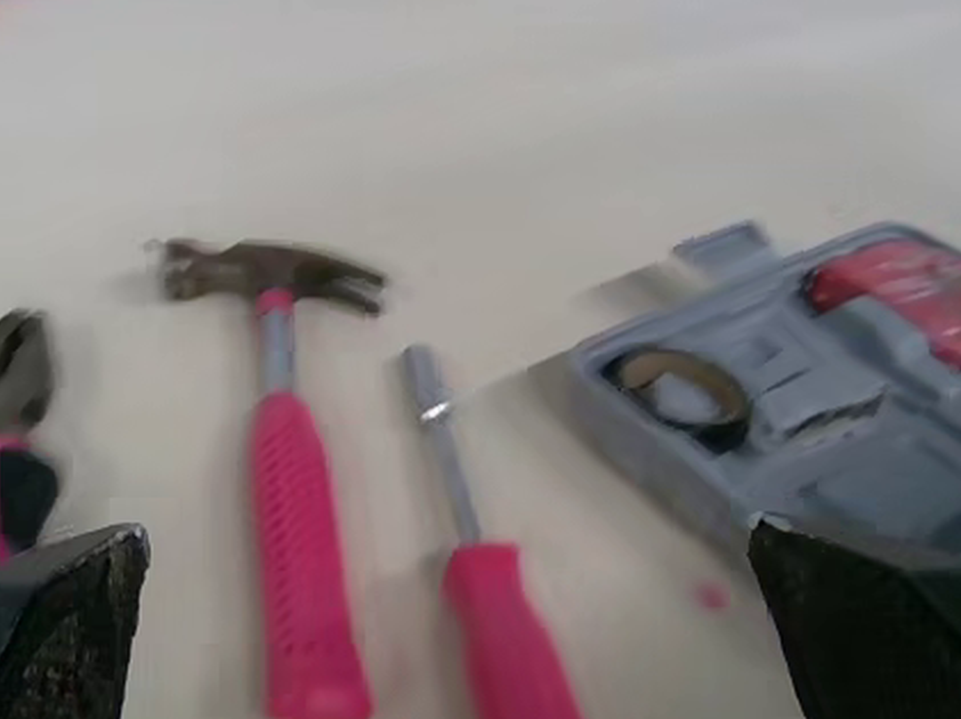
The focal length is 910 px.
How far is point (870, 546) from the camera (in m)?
0.08
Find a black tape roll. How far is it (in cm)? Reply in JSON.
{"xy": [642, 368], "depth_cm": 27.6}
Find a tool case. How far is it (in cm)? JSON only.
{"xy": [916, 386], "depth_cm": 29.6}
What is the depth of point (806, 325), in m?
0.31
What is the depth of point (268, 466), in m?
0.23
